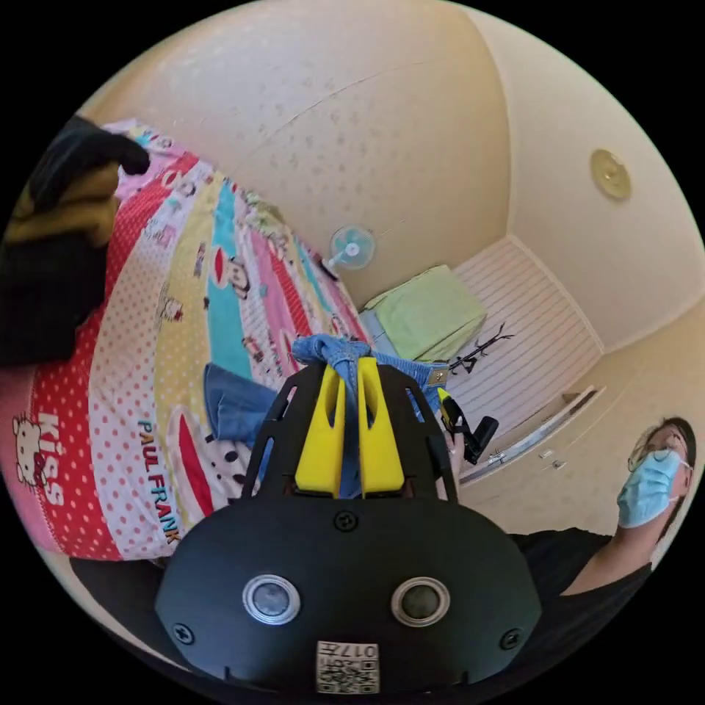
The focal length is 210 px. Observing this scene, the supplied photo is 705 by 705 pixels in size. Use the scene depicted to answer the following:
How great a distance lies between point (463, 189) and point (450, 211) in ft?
0.93

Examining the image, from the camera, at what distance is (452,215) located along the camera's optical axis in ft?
5.82

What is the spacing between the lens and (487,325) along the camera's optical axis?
2258 mm

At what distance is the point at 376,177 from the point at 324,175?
1.378 ft

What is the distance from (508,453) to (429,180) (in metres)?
2.54

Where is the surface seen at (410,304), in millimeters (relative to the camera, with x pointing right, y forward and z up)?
(645, 2350, 656)

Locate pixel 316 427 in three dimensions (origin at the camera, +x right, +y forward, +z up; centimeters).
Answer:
(-1.6, 7.9, -2.6)

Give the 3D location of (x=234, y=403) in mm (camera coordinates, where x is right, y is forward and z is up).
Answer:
(-241, 364, -86)

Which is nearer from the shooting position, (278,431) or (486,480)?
(278,431)

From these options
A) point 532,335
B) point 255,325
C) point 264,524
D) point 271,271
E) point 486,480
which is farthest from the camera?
point 532,335

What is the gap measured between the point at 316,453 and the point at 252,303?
2.188ft

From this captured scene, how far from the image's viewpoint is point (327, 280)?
1.50 meters

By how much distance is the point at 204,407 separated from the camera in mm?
311

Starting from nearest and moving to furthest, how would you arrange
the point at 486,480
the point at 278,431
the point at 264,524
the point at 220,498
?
1. the point at 264,524
2. the point at 278,431
3. the point at 220,498
4. the point at 486,480

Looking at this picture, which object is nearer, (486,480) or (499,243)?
(486,480)

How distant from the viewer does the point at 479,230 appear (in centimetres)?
206.4

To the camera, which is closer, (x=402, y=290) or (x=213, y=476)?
(x=213, y=476)

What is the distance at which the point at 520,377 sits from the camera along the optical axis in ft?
6.57

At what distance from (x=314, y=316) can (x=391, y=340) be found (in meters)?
1.54

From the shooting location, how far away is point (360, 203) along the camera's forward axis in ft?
4.70

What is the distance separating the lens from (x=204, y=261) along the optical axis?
47.9cm

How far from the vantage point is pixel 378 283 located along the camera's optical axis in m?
2.33

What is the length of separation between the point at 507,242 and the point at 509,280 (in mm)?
663
